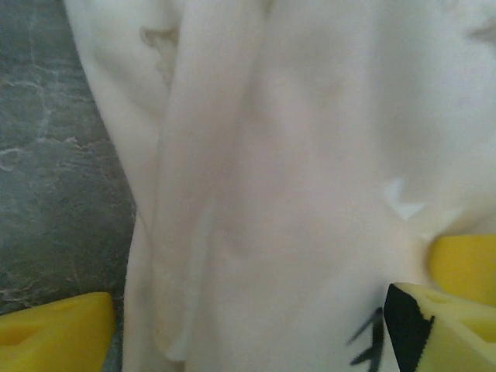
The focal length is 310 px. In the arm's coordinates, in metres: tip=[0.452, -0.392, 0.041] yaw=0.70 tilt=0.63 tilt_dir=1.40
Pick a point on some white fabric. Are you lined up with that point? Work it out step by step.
White fabric: at (302, 141)
Spot straight below the gripper: (247, 299)
Error right in the image ≈ 0.024 m
Error up in the image ≈ 0.049 m
Image right, in the arm's axes = (cos(yaw), sin(yaw)) = (cos(0.70), sin(0.70)) = (0.765, 0.644)
Image up, in the arm's axes = (-sin(yaw), cos(yaw)) = (-0.644, 0.765)
Move = error right × image right + error up × image up = 0.024 × (0.765, 0.644) + 0.049 × (-0.644, 0.765) = (-0.013, 0.053) m
Goal = tip + move = (0.452, -0.392) + (-0.013, 0.053) = (0.439, -0.339) m
Distance to move = √((-0.013)² + 0.053²) = 0.055 m
Lined up (within 0.02 m)? 0.055 ≥ 0.02, so no
